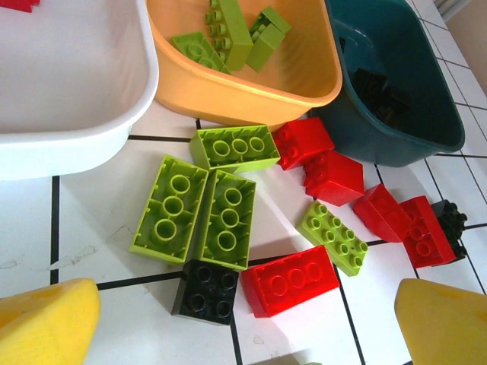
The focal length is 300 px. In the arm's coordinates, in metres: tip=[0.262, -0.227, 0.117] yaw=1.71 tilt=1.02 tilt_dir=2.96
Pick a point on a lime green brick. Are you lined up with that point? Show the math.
Lime green brick: pixel (320, 227)
Going straight down, the gripper lands at: (162, 314)
Error right in the picture ~ 0.119 m
Error up in the picture ~ 0.069 m
Picture right, in the arm's axes = (cos(yaw), sin(yaw)) = (cos(1.71), sin(1.71)) = (-0.139, 0.990)
Picture up, in the arm's axes = (-sin(yaw), cos(yaw)) = (-0.990, -0.139)
Move = error right * picture right + error up * picture up = 0.119 * (-0.139, 0.990) + 0.069 * (-0.990, -0.139) = (-0.085, 0.108) m
New position = tip + move = (0.262, -0.227) + (-0.085, 0.108) = (0.177, -0.119) m
Distance to move = sqrt((-0.085)**2 + 0.108**2) = 0.137 m
Lined up (within 0.02 m)? 0.137 >= 0.02, so no
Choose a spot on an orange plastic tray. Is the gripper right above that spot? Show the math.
Orange plastic tray: pixel (300, 80)
Going straight down, the gripper lands at: (162, 314)
Error right in the picture ~ 0.099 m
Error up in the picture ~ 0.209 m
Picture right, in the arm's axes = (cos(yaw), sin(yaw)) = (cos(1.71), sin(1.71)) = (-0.139, 0.990)
Picture up, in the arm's axes = (-sin(yaw), cos(yaw)) = (-0.990, -0.139)
Move = error right * picture right + error up * picture up = 0.099 * (-0.139, 0.990) + 0.209 * (-0.990, -0.139) = (-0.221, 0.069) m
New position = tip + move = (0.262, -0.227) + (-0.221, 0.069) = (0.041, -0.158) m
Distance to move = sqrt((-0.221)**2 + 0.069**2) = 0.232 m
Lined up (within 0.02 m)? 0.232 >= 0.02, so no
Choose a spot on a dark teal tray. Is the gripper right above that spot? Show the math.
Dark teal tray: pixel (383, 32)
Going straight down, the gripper lands at: (162, 314)
Error right in the picture ~ 0.246 m
Error up in the picture ~ 0.360 m
Picture right, in the arm's axes = (cos(yaw), sin(yaw)) = (cos(1.71), sin(1.71)) = (-0.139, 0.990)
Picture up, in the arm's axes = (-sin(yaw), cos(yaw)) = (-0.990, -0.139)
Move = error right * picture right + error up * picture up = 0.246 * (-0.139, 0.990) + 0.360 * (-0.990, -0.139) = (-0.391, 0.194) m
New position = tip + move = (0.262, -0.227) + (-0.391, 0.194) = (-0.129, -0.033) m
Distance to move = sqrt((-0.391)**2 + 0.194**2) = 0.436 m
Lined up (within 0.02 m)? 0.436 >= 0.02, so no
